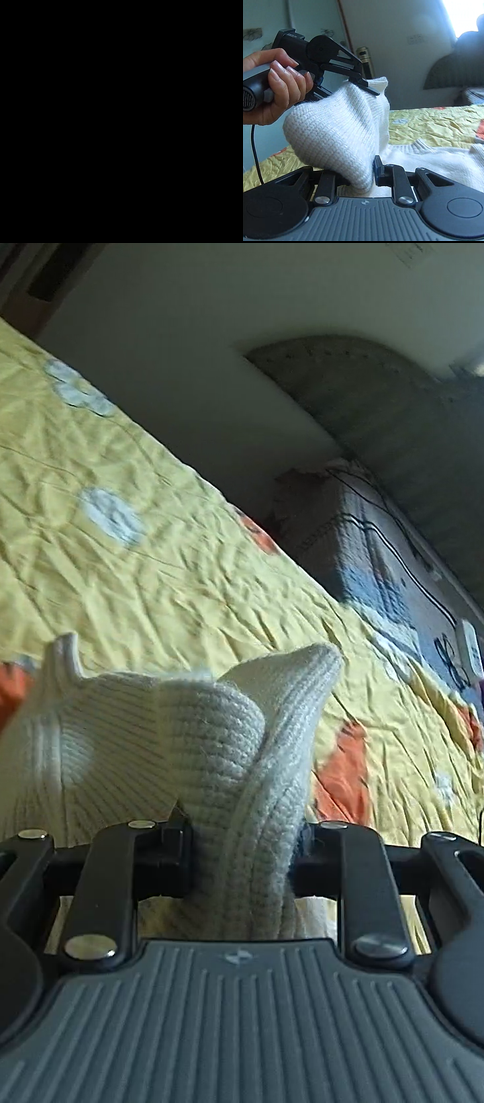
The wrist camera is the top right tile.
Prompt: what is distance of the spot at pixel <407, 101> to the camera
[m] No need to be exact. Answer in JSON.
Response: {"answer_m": 1.45}

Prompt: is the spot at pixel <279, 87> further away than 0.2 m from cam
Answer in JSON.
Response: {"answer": false}

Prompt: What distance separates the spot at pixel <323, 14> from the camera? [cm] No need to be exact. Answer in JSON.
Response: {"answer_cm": 115}

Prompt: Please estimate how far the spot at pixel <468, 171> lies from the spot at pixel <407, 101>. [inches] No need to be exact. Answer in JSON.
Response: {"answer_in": 52}

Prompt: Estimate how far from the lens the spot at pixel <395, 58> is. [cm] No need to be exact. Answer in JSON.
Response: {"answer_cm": 136}

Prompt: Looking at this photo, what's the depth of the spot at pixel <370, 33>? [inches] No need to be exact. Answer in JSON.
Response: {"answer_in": 55}

